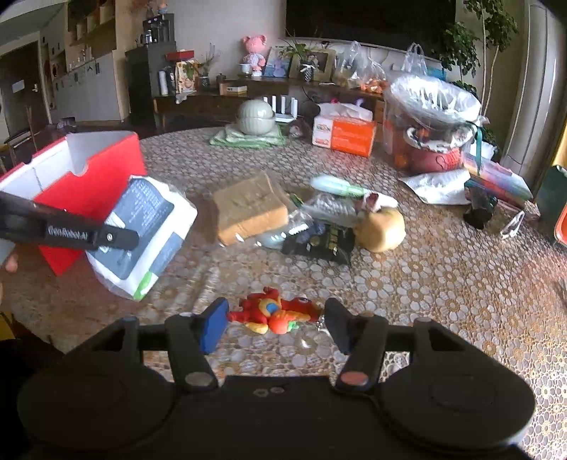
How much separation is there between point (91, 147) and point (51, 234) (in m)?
0.39

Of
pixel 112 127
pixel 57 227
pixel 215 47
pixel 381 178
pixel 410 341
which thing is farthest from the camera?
pixel 112 127

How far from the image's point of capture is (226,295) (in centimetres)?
25.0

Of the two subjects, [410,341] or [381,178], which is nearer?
[410,341]

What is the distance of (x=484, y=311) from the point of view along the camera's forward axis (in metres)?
0.23

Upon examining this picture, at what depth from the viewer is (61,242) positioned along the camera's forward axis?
12.0cm

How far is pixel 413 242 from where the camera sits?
31.8 cm

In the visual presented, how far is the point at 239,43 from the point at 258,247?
2263 millimetres

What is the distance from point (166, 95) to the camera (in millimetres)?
2027

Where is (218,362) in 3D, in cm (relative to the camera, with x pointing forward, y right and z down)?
(19.7, -4.9, 9.8)

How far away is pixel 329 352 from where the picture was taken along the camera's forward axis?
0.678 ft

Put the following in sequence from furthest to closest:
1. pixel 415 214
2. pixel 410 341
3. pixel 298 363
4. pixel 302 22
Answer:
pixel 302 22 → pixel 415 214 → pixel 298 363 → pixel 410 341

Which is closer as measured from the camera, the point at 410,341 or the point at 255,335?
the point at 410,341

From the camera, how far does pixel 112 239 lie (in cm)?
18.5

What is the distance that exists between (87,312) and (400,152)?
59.3cm

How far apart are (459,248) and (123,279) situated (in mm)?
410

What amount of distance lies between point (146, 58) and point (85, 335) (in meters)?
2.67

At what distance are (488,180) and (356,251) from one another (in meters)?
0.42

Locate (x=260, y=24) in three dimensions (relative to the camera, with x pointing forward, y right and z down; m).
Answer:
(1.584, -0.144, -1.747)

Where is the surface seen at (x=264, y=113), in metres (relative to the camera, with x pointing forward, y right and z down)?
(0.544, -0.031, -0.289)

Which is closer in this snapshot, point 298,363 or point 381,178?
point 298,363

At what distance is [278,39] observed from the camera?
5.310ft

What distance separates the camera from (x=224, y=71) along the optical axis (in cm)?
197.5
